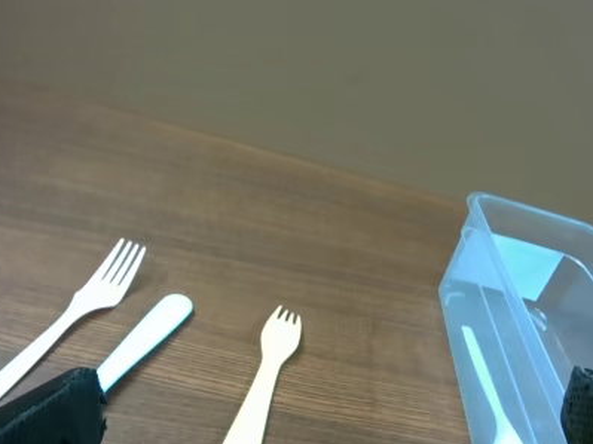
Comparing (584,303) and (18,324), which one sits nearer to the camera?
(18,324)

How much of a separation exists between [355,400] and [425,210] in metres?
0.33

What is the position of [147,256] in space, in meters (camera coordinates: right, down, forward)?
(-0.115, 0.027, 0.389)

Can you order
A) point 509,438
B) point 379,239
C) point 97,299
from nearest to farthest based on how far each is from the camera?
1. point 509,438
2. point 97,299
3. point 379,239

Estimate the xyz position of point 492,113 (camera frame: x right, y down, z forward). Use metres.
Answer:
(0.242, -0.133, 0.574)

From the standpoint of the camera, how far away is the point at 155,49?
0.57 metres

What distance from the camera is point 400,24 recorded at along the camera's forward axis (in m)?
0.54

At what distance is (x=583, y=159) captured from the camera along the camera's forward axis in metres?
0.59

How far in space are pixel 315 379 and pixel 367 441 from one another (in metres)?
0.05

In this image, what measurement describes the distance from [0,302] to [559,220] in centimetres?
42.8

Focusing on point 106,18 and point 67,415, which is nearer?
point 67,415

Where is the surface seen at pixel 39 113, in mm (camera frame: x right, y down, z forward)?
(-281, -119, 550)

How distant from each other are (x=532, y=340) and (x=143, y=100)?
0.52 metres

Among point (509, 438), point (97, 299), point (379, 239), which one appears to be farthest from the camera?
point (379, 239)

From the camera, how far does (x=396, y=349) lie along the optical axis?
36.5 cm

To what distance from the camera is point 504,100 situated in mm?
564

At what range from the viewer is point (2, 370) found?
10.91 inches

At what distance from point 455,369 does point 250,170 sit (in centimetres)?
31.6

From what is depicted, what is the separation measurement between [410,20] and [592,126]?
0.27m

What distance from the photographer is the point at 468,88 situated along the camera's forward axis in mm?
562

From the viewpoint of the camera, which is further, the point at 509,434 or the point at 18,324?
the point at 18,324

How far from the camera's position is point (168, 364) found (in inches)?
12.05

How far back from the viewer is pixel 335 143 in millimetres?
613
